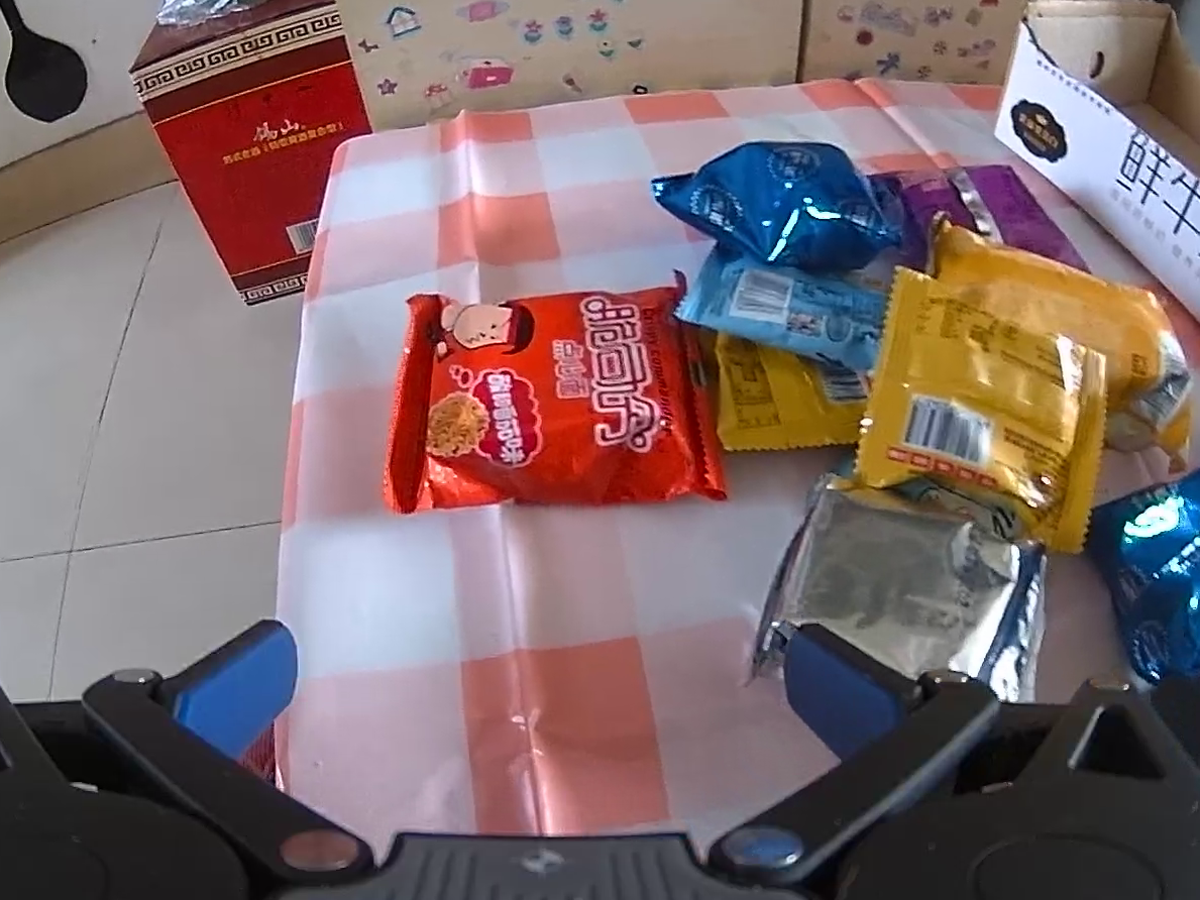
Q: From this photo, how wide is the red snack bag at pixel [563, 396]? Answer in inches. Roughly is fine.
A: 4 inches
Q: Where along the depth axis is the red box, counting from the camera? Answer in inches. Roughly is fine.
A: 22 inches
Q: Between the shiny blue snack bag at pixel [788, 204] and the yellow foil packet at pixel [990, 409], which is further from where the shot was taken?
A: The shiny blue snack bag
